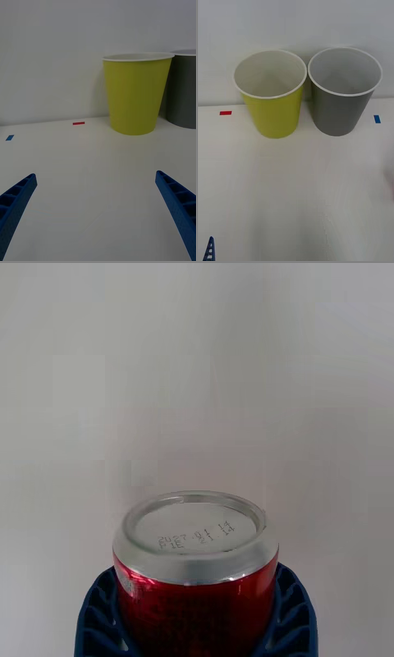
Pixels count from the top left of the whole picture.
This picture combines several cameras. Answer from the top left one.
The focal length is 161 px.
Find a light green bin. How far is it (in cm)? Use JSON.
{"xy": [136, 97], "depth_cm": 43.8}
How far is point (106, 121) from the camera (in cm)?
61.6
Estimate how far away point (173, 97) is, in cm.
53.2
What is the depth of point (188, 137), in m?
0.481
